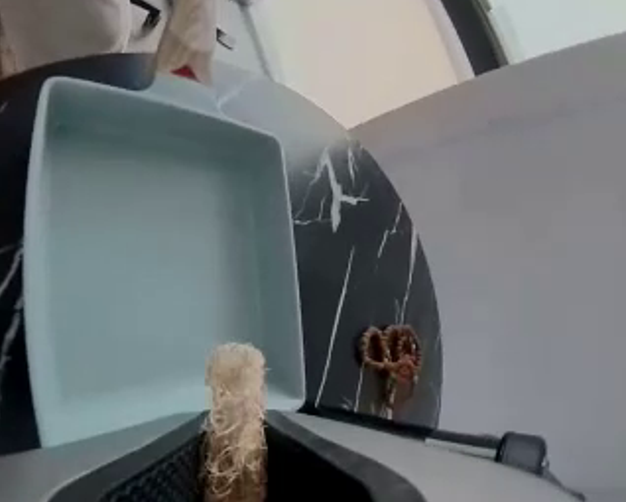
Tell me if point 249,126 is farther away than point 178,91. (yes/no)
Yes
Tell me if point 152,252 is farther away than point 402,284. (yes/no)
No
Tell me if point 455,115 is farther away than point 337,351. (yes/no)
Yes
